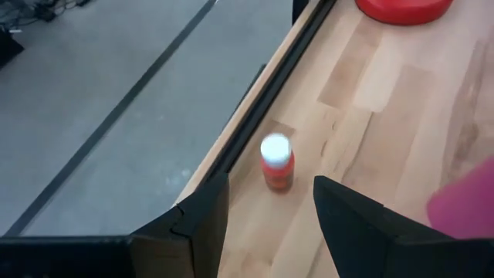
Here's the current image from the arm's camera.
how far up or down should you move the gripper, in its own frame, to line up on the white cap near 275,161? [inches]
1.4 inches down.

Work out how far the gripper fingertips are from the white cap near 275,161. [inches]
4.2 inches.

